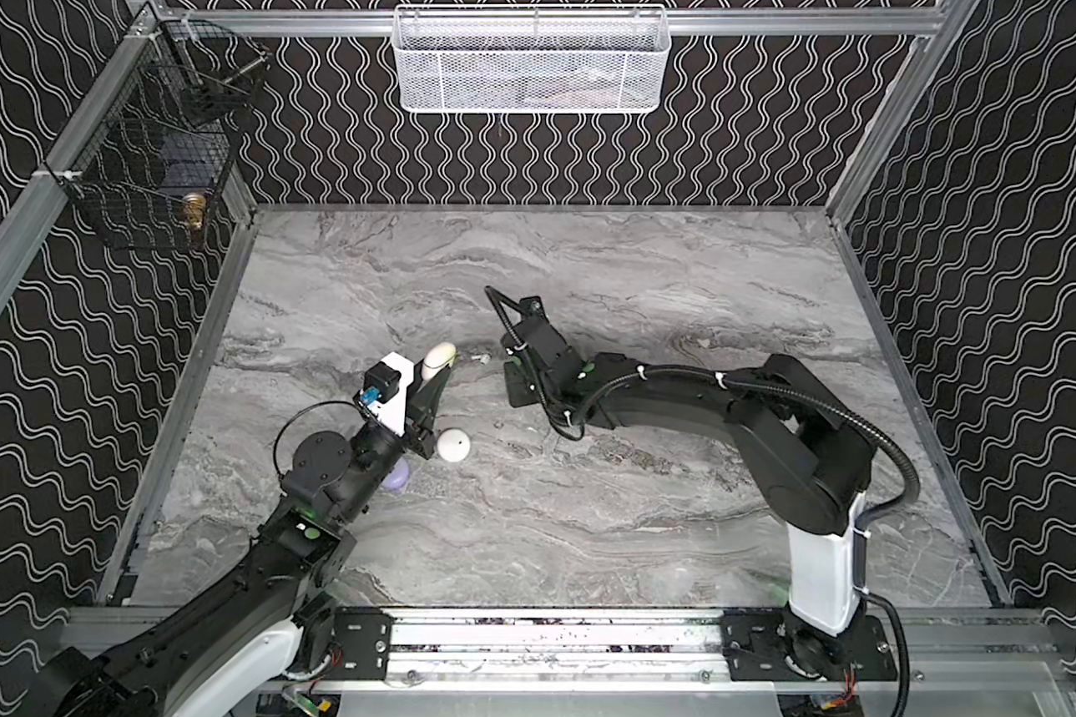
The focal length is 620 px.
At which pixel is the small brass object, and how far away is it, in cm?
(194, 201), 83.8 cm
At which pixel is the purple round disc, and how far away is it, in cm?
(398, 477), 87.8 cm
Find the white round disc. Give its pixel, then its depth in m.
(454, 446), 0.904 m
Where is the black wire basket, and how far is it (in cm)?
(163, 145), 92.4 cm
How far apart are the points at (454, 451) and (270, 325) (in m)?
0.399
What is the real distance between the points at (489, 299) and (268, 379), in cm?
46.0
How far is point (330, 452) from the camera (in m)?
0.611
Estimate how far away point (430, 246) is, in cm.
116.5
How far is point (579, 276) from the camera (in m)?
1.132
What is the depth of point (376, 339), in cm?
104.9
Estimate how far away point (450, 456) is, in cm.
90.6
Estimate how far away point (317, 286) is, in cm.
112.2
